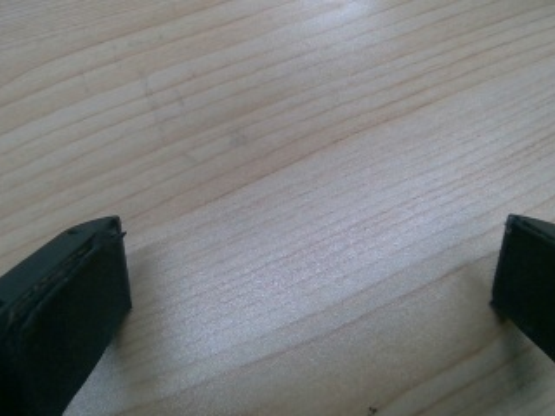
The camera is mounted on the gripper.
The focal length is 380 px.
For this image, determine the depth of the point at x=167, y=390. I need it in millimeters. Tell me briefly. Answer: Close to 88 millimetres.
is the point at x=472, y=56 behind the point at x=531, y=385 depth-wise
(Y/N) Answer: Y
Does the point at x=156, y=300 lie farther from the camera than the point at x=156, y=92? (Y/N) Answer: N
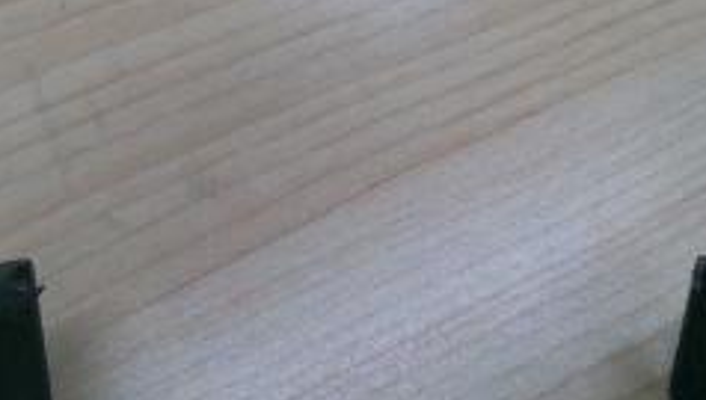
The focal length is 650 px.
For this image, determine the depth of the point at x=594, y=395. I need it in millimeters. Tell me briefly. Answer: Close to 99 millimetres.
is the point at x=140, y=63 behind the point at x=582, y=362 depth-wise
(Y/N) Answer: Y
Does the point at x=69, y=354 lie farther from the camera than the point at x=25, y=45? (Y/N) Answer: N
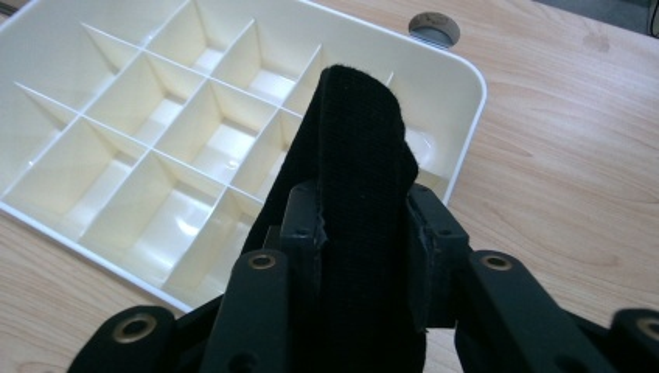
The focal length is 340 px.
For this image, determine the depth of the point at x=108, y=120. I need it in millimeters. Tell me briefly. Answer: Close to 241 millimetres.
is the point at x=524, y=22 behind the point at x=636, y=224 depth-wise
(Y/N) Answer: Y
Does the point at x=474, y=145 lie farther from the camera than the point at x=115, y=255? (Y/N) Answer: Y
